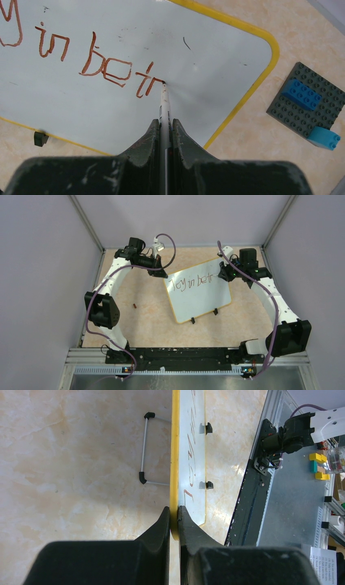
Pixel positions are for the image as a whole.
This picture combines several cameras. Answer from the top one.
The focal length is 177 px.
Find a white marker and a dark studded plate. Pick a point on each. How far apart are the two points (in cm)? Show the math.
White marker: pixel (164, 101), depth ≈ 16.0 cm
Dark studded plate: pixel (293, 115), depth ≈ 35.6 cm
Difference across the image ≈ 25.7 cm
Depth difference = 35.6 - 16.0 = 19.6 cm
Straight-line distance = √(difference across the image² + depth difference²) = √(25.7² + 19.6²) = 32.3 cm
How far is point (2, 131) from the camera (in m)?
0.332
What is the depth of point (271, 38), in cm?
13.7
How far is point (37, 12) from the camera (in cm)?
16.3
